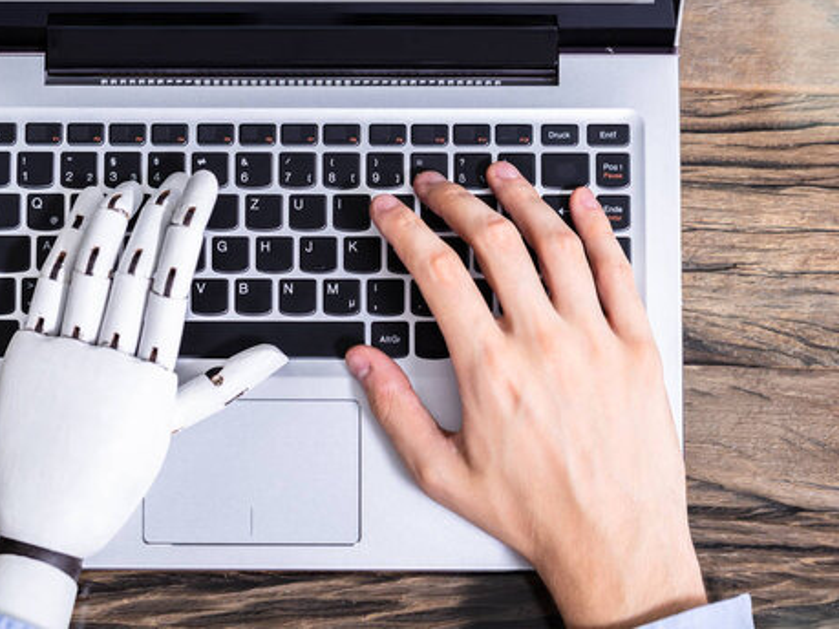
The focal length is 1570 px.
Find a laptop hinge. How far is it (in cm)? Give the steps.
Position in the image: (302, 52)
Edges: (50, 52), (558, 52)
Size in the image = 558 - 50 = 508 px
Physical size ≈ 21.7 cm
Depth = focal length * physical size / size in the image = 1570 * 21.7 / 508 = 67.1 cm
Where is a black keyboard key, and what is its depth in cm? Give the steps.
Position in the image: (273, 335)
Edges: (181, 341), (362, 337)
Size in the image = sqrt((362 - 181)^2 + (341 - 337)^2) = 181 px
Physical size ≈ 7.6 cm
Depth = focal length * physical size / size in the image = 1570 * 7.6 / 181 = 65.9 cm
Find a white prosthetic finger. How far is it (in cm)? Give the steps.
Position in the image: (176, 273)
Edges: (154, 362), (203, 170)
Size in the image = sqrt((203 - 154)^2 + (362 - 170)^2) = 198 px
Physical size ≈ 8.1 cm
Depth = focal length * physical size / size in the image = 1570 * 8.1 / 198 = 64.2 cm
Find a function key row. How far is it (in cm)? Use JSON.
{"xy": [293, 134], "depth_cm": 67.0}
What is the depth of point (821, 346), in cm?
69.8
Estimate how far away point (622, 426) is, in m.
0.65
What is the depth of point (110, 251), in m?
0.65
